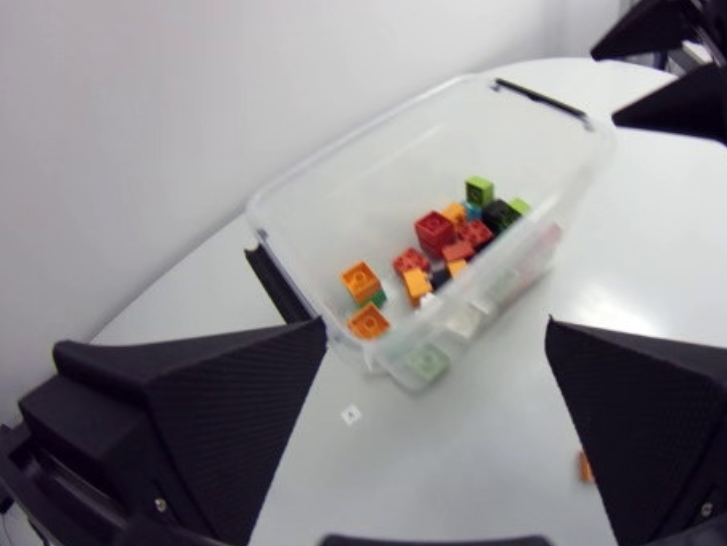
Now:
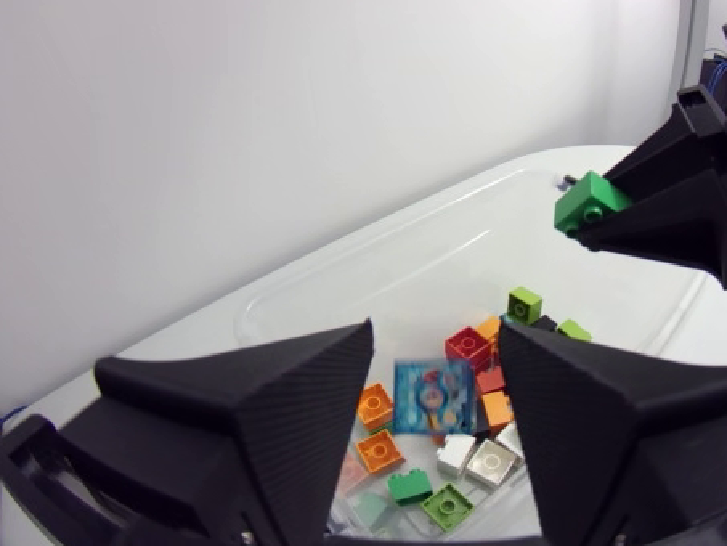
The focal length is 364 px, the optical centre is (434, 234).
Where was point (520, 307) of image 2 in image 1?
[475, 192]
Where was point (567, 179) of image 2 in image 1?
[498, 81]
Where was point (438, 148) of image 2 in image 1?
[401, 72]
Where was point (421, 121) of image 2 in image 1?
[382, 49]
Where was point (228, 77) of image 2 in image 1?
[210, 37]
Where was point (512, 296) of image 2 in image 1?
[468, 183]
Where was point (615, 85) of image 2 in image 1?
[570, 2]
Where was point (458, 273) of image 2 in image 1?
[418, 166]
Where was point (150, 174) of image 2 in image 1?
[151, 130]
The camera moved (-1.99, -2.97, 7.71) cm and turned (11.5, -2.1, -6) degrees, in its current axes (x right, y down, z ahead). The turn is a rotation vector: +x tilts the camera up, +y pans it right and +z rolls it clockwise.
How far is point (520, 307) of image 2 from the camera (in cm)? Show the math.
In image 1: (475, 192)
Lens distortion: small
With the camera's turn undone = (475, 192) rotated by (-11.5, 2.1, 6) degrees = (489, 270)
Parallax in y = 270 − 307 = -37 px
Pixels from centre = 270 − 234 = 36 px
Depth = (focal length × move down − pixels from centre × move ahead) ÷ parallax = (364 × (-2.97) − 36 × 7.71) ÷ (-37) = (-1081.08 − 277.56) ÷ (-37) = -1358.64 ÷ (-37) = 36.7 cm
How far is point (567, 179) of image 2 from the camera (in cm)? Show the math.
In image 1: (498, 81)
Lens distortion: too large to triangulate
Depth ≈ 29.5 cm
